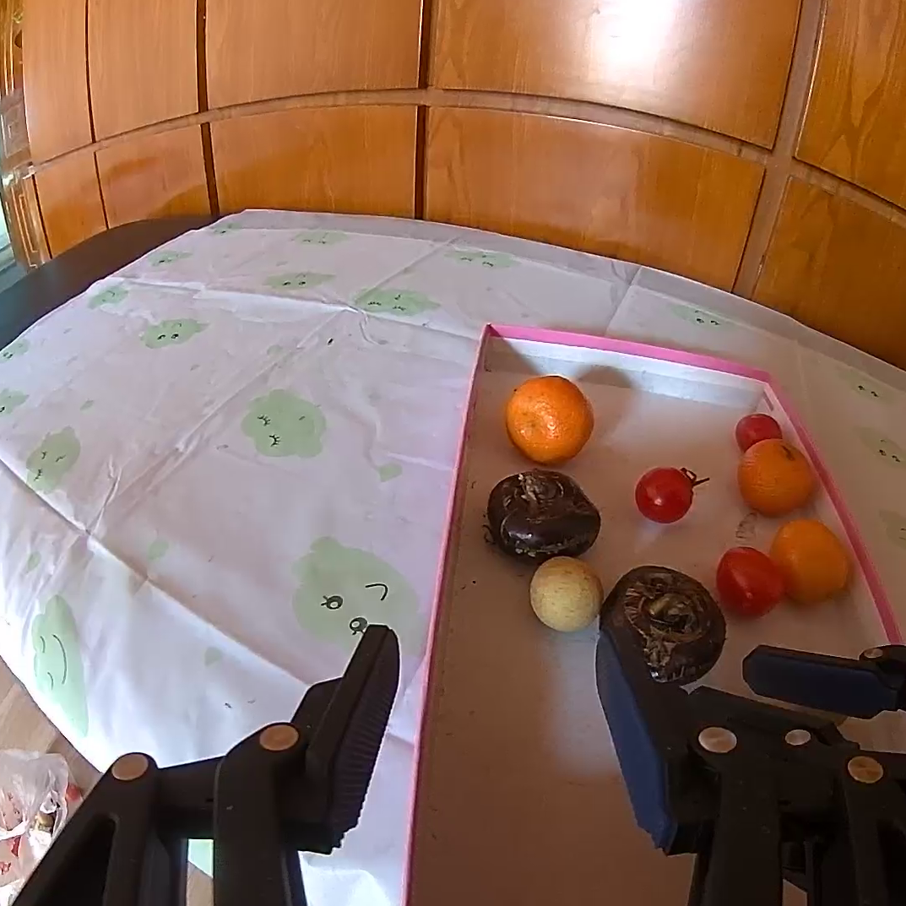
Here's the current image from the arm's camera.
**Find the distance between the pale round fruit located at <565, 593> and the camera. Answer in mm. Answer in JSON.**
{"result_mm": 178}

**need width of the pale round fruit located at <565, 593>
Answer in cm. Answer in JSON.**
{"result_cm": 2.7}

